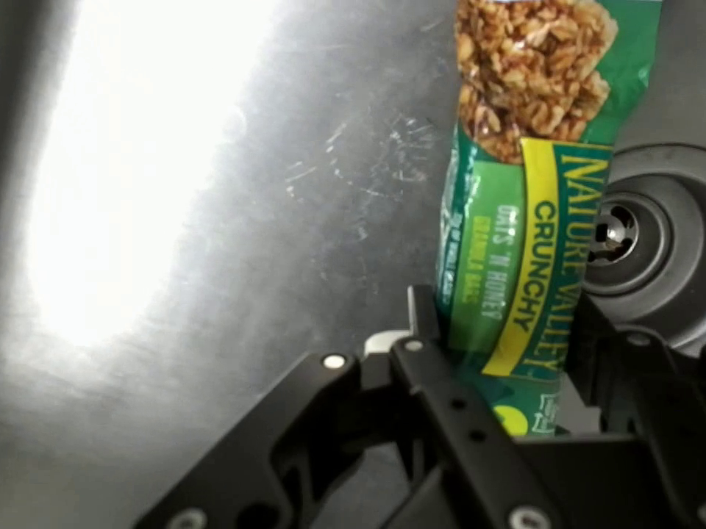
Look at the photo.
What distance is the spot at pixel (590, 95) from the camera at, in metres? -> about 0.121 m
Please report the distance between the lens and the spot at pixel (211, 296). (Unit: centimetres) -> about 23.8 cm
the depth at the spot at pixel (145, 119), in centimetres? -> about 20.9 cm
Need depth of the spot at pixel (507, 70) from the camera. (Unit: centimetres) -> about 12.3 cm
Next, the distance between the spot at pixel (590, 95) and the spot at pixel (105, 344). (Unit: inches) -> about 8.7 in
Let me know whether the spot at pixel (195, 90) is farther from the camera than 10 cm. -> yes
